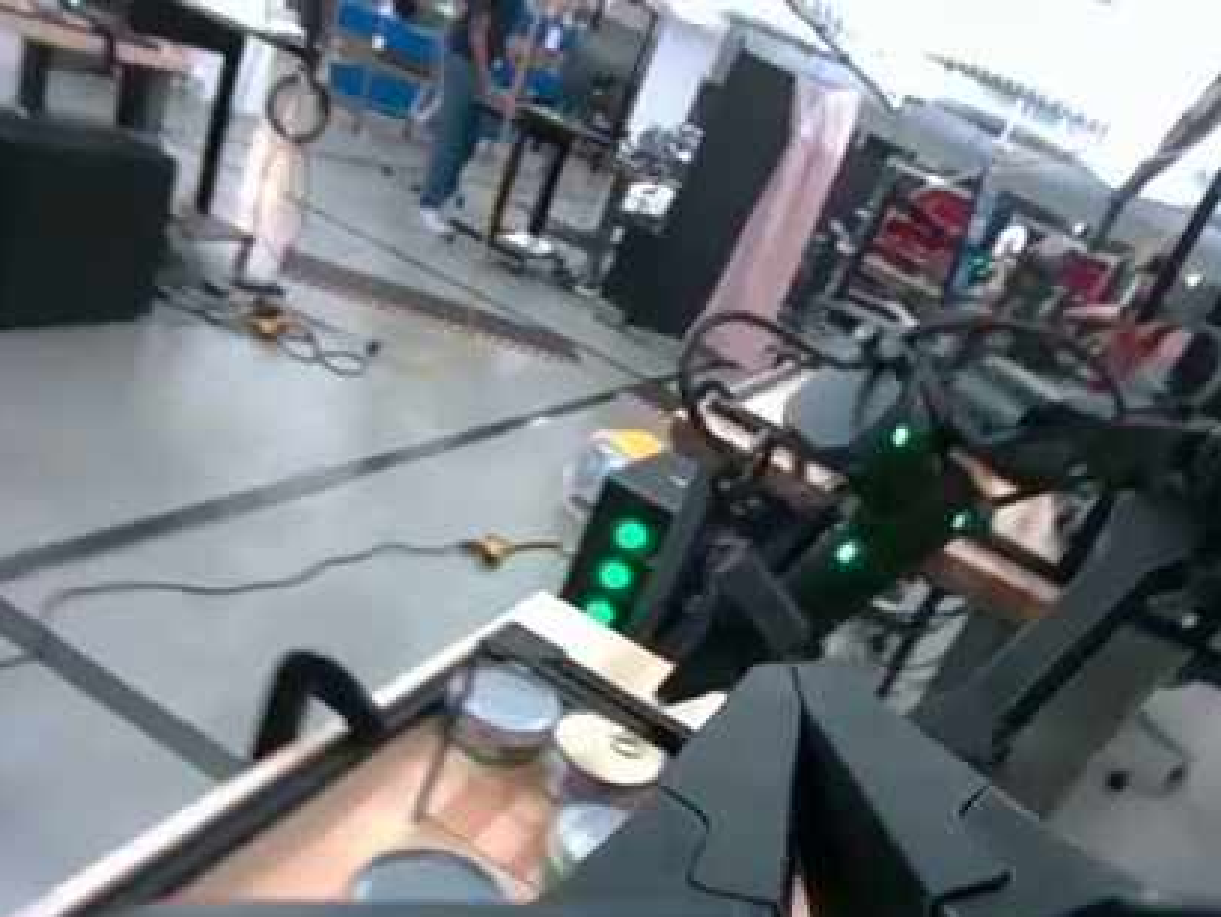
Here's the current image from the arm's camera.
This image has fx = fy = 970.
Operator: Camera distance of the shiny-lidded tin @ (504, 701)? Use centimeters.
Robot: around 74.1 centimeters
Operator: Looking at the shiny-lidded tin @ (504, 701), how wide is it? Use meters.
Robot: around 0.083 meters
